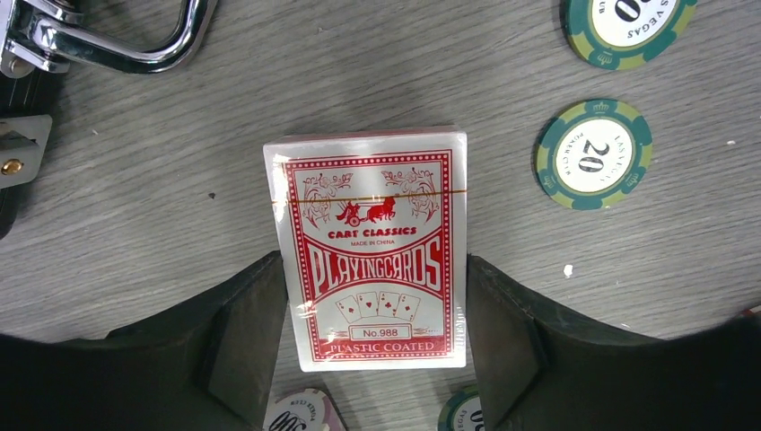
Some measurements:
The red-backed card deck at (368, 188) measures 6.1 centimetres across.
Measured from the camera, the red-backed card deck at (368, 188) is 12.4 centimetres away.
